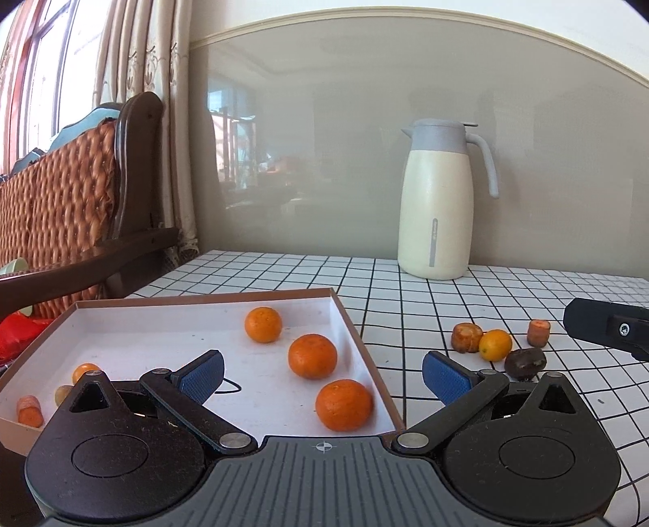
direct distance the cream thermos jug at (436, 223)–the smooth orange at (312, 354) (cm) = 31.7
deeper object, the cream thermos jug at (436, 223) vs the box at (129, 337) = cream thermos jug
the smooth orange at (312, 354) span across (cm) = 4.1
